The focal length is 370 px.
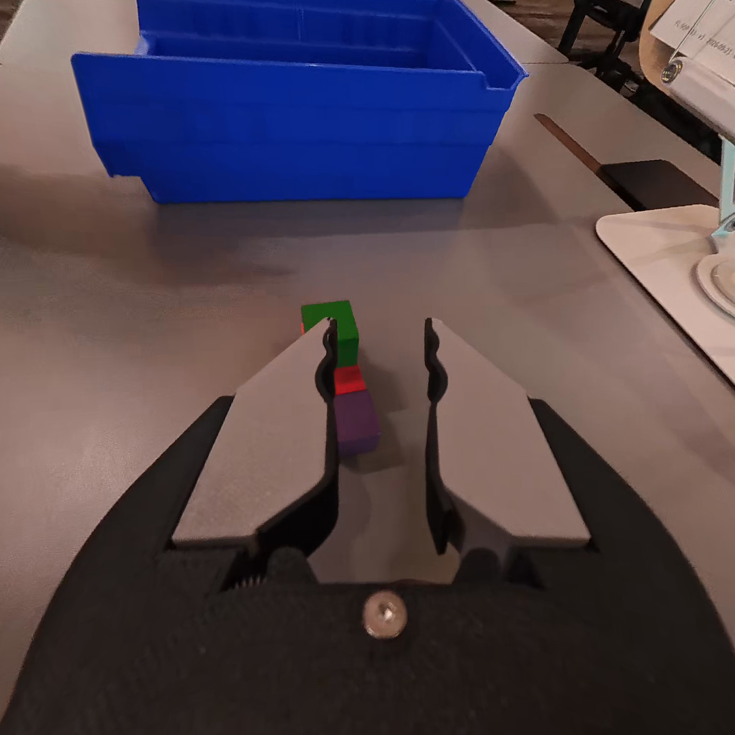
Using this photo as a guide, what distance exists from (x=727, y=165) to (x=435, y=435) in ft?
1.166

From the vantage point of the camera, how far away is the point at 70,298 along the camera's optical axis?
0.246m

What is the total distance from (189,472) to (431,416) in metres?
0.057

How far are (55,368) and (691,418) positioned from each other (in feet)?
1.252

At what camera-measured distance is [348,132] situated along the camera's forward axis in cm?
26.9

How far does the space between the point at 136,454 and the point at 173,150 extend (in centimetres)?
20.7

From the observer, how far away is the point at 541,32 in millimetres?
2943

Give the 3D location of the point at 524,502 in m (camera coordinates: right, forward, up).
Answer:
(0.029, 0.069, -0.025)

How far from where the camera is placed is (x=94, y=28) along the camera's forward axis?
47.2cm

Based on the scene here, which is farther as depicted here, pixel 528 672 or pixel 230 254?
pixel 230 254

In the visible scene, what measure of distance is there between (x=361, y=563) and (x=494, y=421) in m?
0.123

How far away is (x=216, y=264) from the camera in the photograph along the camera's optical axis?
27.1 centimetres

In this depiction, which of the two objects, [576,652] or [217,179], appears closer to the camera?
[576,652]

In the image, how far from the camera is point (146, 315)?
0.243 metres

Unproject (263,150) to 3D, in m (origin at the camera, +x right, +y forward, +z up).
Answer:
(-0.075, 0.272, 0.159)

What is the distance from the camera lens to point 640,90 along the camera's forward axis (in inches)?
62.21

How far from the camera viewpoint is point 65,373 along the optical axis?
0.713ft

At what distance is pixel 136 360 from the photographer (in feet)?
0.738

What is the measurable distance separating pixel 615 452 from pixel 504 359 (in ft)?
0.272

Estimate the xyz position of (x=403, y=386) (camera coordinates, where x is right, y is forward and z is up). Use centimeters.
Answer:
(2.3, 22.8, -1.1)
